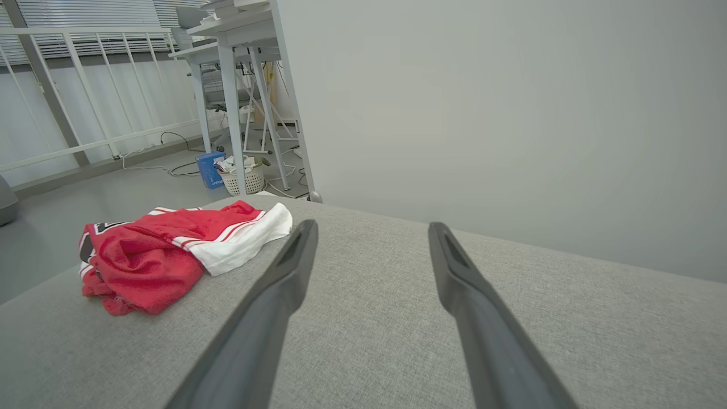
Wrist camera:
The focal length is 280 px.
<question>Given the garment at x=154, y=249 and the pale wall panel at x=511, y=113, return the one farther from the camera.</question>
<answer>The pale wall panel</answer>
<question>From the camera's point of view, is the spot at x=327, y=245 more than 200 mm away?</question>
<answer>Yes</answer>
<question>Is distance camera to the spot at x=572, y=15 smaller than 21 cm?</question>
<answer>No</answer>
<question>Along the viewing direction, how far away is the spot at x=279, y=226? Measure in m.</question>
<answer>0.385 m</answer>
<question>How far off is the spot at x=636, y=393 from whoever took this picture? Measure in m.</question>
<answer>0.165 m</answer>
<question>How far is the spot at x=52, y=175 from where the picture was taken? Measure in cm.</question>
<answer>207.5 cm</answer>
